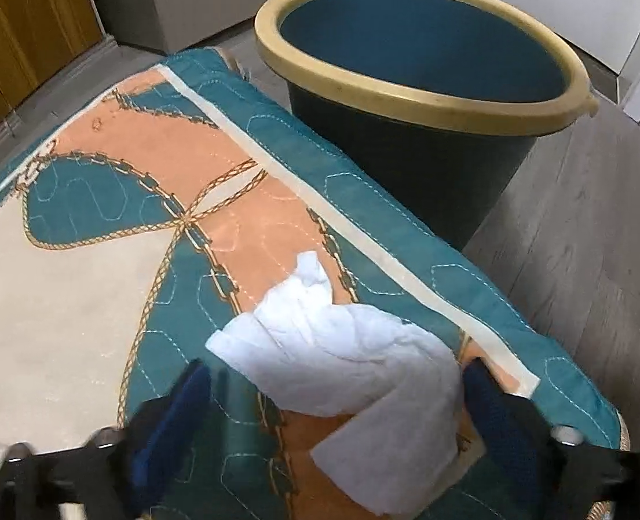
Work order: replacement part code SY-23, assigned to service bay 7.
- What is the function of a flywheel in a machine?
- A flywheel stores rotational energy and helps to smooth out variations in a machine's speed.
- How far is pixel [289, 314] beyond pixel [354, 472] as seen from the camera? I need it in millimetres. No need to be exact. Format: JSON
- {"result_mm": 30}
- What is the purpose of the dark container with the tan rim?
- A container of this kind is normally used for collecting household waste.
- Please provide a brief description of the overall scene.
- A crumpled white tissue or cloth lies on a quilted fabric surface patterned in teal, orange and cream with chain and rope motifs. A dark bin with a tan rim stands behind it on a grey wood-look floor. Two dark gripper fingers extend into the lower part of the view.
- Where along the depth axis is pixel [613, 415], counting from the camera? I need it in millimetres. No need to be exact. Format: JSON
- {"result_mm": 105}
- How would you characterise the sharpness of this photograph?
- The image is somewhat soft, with fine details slightly blurred.
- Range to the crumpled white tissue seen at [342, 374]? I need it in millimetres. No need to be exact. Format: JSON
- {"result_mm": 114}
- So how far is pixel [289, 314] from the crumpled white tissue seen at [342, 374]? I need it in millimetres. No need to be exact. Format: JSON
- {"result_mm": 30}
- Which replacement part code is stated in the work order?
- SY-23
